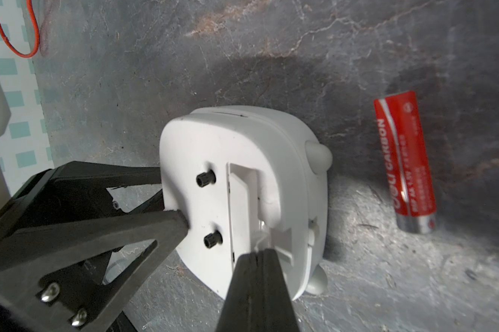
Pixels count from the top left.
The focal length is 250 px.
The estimated length of the red battery is 0.047 meters.
The red battery is at a depth of 0.088 meters.
